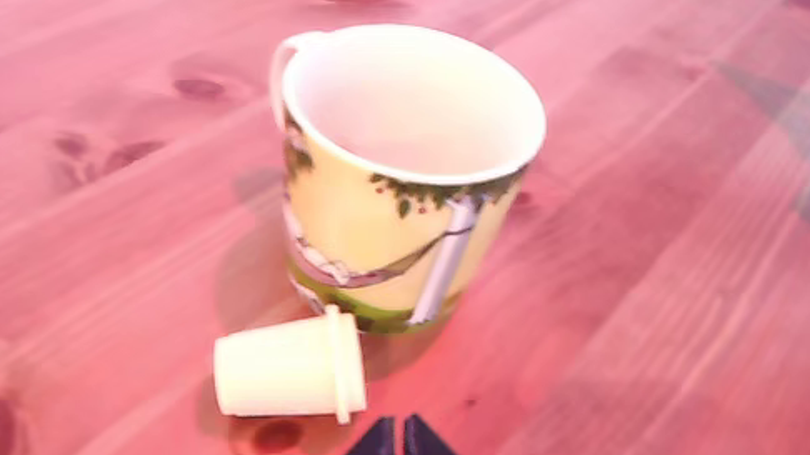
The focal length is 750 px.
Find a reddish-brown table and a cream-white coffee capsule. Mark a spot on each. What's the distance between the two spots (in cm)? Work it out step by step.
Reddish-brown table: pixel (29, 199), depth ≈ 28.9 cm
Cream-white coffee capsule: pixel (292, 367), depth ≈ 22.6 cm
Gap in the image plane ≈ 12.1 cm
Depth gap = 28.9 − 22.6 = 6.3 cm
Total distance = √(gap in the image plane² + depth gap²) = √(12.1² + 6.3²) = 13.6 cm
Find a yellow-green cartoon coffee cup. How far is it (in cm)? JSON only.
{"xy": [404, 185], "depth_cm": 21.1}
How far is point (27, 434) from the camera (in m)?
0.227
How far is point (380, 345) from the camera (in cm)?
26.8
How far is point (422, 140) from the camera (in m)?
0.284
